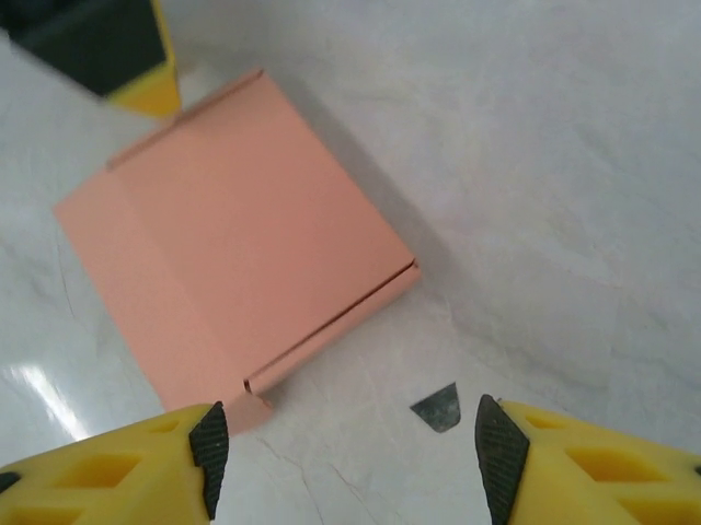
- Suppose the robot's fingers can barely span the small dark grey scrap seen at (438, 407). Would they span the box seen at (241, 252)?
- no
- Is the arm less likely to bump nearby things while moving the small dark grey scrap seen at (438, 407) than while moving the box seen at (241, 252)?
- yes
